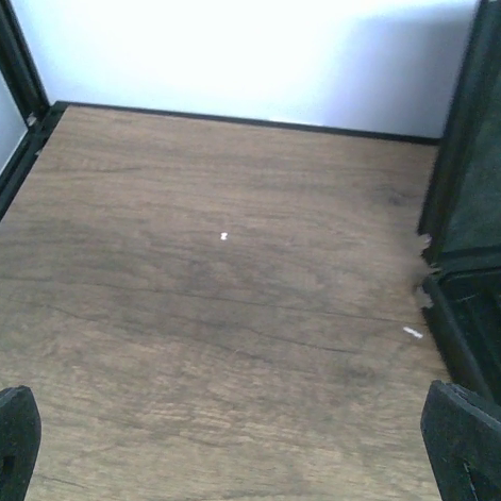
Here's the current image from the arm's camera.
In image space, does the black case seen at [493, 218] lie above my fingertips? Yes.
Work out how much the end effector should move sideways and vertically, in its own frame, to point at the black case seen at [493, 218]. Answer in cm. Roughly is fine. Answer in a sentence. The in-plane displacement from the gripper axis to the black case seen at [493, 218] amounts to 21 cm right and 4 cm down.
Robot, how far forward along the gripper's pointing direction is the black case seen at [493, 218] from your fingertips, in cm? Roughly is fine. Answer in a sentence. Only counting the approach direction, the black case seen at [493, 218] is forward of the fingertip plane by 23 cm.
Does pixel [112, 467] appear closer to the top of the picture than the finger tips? No.
